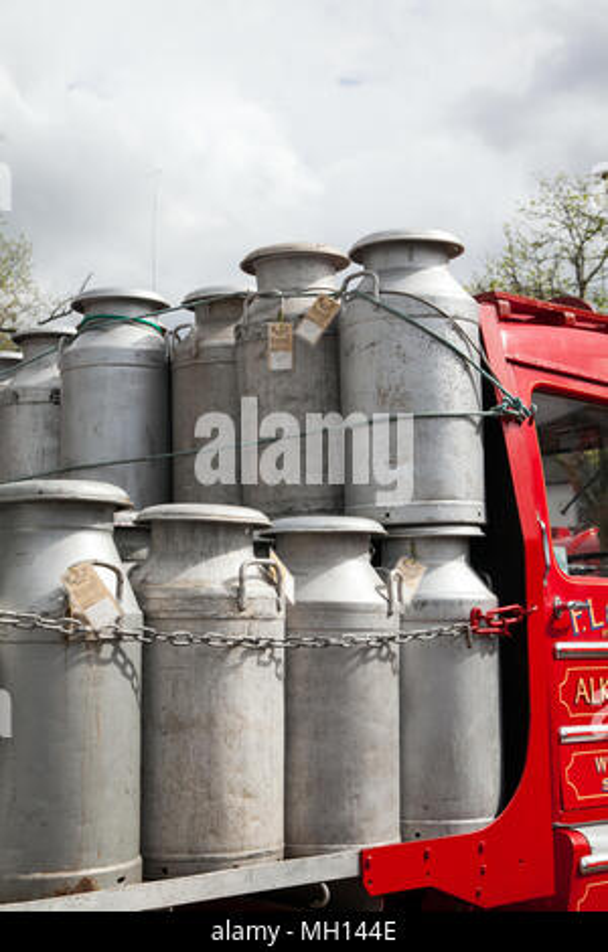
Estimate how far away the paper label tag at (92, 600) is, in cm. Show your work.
Edges: (92, 562), (92, 630)
Real span ≈ 17.0 cm
Apparent span = 630 - 562 = 68 px
Focal length ≈ 1150 px
Depth = focal length * real span / apparent span = 1150 * 17.0 / 68 = 287.5 cm
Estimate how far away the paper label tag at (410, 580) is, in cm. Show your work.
Edges: (420, 562), (402, 605)
Real span ≈ 15.1 cm
Apparent span = sqrt((420 - 402)^2 + (605 - 562)^2) = 47 px
Depth = focal length * real span / apparent span = 1150 * 15.1 / 47 = 369.5 cm
